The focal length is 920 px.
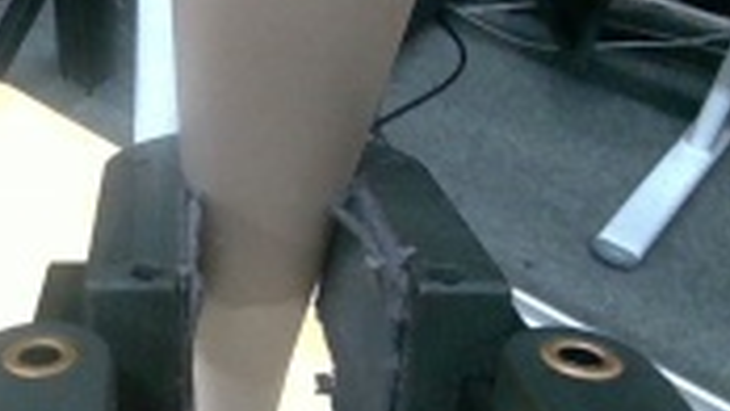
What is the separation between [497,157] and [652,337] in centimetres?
41.6

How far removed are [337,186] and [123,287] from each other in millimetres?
25

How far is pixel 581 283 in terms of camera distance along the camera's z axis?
55.47 inches

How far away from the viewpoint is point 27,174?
569mm

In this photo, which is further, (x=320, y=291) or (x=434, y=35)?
(x=434, y=35)

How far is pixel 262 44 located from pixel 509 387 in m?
0.033

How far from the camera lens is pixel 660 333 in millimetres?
1358

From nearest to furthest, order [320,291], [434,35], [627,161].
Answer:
[320,291] → [627,161] → [434,35]

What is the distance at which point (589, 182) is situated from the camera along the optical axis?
1602 mm

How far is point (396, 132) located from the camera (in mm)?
1655

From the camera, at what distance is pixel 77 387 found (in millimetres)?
65

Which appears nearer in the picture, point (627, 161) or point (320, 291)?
point (320, 291)

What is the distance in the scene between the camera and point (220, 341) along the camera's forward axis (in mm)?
106

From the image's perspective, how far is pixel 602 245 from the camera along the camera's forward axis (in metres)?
1.446

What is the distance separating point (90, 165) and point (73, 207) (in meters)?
0.043

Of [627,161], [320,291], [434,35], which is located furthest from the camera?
[434,35]

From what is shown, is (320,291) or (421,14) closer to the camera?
(320,291)

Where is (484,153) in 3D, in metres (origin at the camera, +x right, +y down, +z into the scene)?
(0.191, -0.091, 1.631)

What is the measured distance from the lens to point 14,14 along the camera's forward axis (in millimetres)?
1420

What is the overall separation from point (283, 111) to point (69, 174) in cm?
53.0

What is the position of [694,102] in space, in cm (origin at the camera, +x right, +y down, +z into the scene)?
(58.2, -19.1, 182.3)

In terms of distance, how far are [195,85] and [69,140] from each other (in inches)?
21.81

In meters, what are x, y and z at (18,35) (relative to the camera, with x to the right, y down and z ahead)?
(-0.569, -0.281, 1.421)
